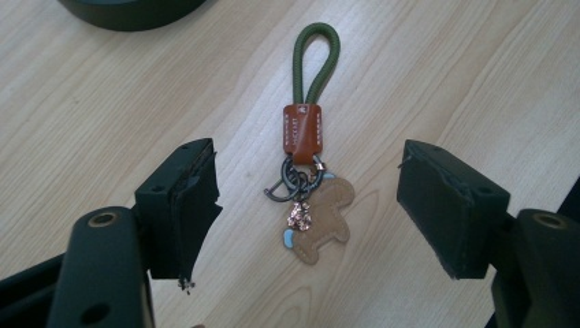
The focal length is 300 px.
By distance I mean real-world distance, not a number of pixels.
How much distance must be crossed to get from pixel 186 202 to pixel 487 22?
0.249 metres

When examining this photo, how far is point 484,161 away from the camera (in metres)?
0.200

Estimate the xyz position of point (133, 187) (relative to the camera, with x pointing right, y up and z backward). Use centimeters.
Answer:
(-10.8, -1.6, -20.4)

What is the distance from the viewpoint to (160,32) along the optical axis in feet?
0.731

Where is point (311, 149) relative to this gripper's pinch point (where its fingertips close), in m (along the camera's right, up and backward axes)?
(0.009, 0.005, -0.086)

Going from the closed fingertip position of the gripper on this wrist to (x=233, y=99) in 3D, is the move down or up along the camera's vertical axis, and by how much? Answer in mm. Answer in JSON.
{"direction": "up", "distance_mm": 42}

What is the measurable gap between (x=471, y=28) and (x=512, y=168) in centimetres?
10.6

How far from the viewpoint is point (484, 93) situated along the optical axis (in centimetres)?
20.8

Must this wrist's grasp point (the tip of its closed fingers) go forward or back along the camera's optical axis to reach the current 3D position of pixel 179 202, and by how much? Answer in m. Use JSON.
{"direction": "back", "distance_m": 0.030}

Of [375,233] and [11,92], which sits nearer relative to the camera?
[375,233]

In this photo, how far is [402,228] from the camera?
194mm

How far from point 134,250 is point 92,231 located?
14mm

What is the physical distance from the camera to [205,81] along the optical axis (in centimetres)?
21.5

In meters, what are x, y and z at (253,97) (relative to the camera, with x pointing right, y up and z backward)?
(-0.026, 0.048, -0.212)

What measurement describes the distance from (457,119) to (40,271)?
228 millimetres

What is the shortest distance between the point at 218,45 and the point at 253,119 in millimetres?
64

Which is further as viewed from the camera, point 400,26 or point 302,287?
point 400,26

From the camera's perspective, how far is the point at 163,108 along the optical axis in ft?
0.698

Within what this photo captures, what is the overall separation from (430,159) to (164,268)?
83mm

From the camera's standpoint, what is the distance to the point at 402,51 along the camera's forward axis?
21.5 centimetres

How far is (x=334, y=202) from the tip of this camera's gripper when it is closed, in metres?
0.094

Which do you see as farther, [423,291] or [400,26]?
[400,26]

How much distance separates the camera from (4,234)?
0.658ft

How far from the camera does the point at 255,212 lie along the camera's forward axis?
0.199 meters

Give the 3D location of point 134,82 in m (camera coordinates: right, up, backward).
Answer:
(-0.114, 0.060, -0.217)
